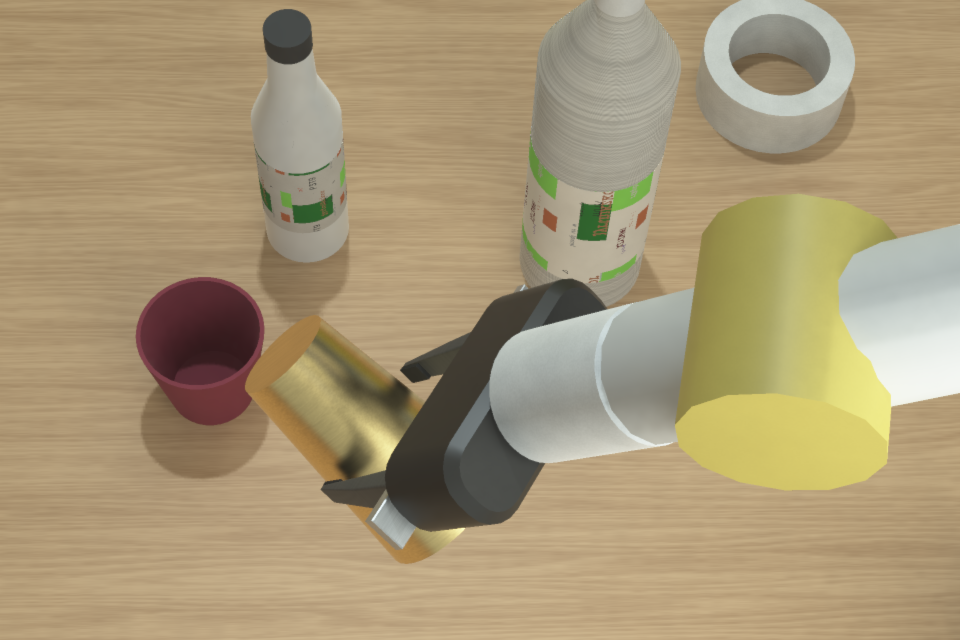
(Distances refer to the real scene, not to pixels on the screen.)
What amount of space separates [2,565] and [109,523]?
0.240 feet

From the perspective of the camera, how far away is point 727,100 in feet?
4.345

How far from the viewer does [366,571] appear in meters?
1.183

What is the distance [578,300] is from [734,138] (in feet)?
2.075

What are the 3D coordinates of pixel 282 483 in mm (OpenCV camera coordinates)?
(-133, 110, 1212)

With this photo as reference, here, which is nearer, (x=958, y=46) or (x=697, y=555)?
(x=697, y=555)

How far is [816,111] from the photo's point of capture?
1315 mm

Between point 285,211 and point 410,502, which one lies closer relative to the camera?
point 410,502

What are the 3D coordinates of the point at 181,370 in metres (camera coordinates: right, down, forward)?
(-0.207, 0.035, 1.246)

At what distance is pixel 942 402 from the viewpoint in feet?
4.120

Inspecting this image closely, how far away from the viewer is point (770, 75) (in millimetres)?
1389

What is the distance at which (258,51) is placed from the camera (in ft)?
4.548

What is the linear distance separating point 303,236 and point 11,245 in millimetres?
216

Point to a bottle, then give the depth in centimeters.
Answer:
[299, 146], 117.2 centimeters

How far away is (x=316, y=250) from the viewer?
128.4 centimetres

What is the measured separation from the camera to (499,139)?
4.439 feet

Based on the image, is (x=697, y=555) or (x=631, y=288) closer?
(x=697, y=555)

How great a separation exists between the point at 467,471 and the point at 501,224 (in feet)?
2.054
